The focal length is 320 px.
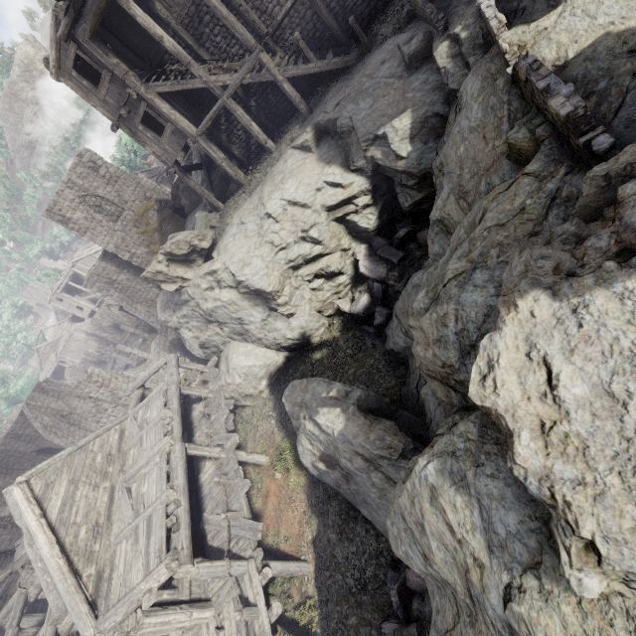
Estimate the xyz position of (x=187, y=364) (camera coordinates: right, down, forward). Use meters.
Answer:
(-7.51, 2.65, 18.27)

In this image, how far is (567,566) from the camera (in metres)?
2.34

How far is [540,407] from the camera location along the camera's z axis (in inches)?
108

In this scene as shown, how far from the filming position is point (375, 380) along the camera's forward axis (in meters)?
12.3

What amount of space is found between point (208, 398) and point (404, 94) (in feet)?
53.2

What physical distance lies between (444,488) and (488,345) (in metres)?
1.75

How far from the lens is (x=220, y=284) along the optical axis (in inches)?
610

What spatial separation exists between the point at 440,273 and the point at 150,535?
37.1 feet

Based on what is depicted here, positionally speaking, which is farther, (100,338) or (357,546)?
(100,338)

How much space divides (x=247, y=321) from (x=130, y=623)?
36.5ft

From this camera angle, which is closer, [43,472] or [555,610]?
[555,610]

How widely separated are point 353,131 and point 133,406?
16.6m

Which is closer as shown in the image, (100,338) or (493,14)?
(493,14)

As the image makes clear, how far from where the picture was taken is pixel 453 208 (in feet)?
24.0

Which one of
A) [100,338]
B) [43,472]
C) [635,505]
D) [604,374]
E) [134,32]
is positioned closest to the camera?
[635,505]

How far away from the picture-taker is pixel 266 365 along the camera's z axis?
16172 mm

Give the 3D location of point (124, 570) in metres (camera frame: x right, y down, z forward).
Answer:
(-5.78, 7.57, 9.52)

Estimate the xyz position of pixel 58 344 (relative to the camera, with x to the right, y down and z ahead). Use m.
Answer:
(-42.72, 4.33, 52.28)

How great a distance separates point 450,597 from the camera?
12.2 ft

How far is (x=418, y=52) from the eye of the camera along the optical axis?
398 inches

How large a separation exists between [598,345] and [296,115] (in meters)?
16.9

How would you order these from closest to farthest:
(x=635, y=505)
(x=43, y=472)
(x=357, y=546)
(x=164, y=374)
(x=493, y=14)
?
(x=635, y=505) < (x=493, y=14) < (x=357, y=546) < (x=43, y=472) < (x=164, y=374)

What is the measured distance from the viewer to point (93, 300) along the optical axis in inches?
2069
